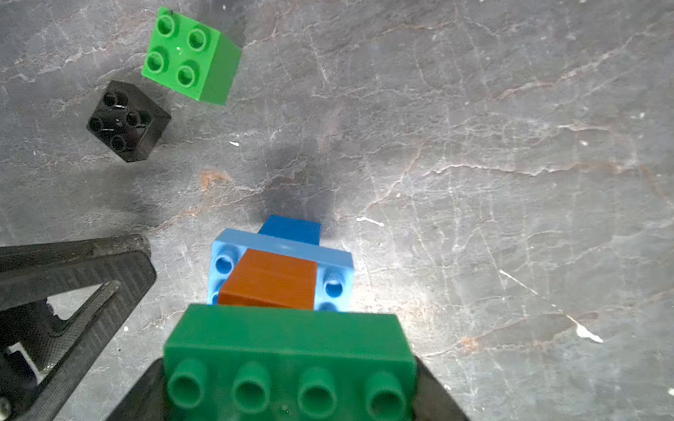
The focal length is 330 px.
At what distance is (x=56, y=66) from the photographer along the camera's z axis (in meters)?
0.17

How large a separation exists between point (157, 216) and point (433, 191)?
169 mm

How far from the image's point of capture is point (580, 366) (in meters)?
0.22

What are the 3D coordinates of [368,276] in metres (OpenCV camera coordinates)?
(0.017, 0.036, 0.207)

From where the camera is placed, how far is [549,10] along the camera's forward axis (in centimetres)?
17.8

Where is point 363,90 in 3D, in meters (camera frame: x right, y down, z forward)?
(0.013, -0.063, 0.183)

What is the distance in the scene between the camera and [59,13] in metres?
0.17

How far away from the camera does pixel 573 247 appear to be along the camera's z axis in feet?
0.67

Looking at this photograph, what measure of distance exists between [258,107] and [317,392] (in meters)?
0.15

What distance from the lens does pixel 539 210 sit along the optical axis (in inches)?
7.88

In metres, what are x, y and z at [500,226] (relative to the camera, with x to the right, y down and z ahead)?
(0.089, 0.007, 0.201)

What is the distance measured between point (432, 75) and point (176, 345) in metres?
0.17

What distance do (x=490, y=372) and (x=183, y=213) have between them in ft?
0.68

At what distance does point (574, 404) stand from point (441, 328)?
8.7 centimetres

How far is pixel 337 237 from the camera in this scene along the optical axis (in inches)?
7.92

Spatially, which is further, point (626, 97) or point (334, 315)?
point (626, 97)

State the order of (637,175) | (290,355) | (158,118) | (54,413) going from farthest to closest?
(637,175) → (158,118) → (54,413) → (290,355)

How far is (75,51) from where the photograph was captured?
0.566ft

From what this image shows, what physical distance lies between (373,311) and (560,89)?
151mm

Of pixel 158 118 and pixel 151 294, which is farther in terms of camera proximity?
pixel 151 294

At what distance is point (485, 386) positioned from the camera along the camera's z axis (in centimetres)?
22.3

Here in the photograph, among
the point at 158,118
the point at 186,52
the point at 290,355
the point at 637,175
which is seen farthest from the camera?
the point at 637,175
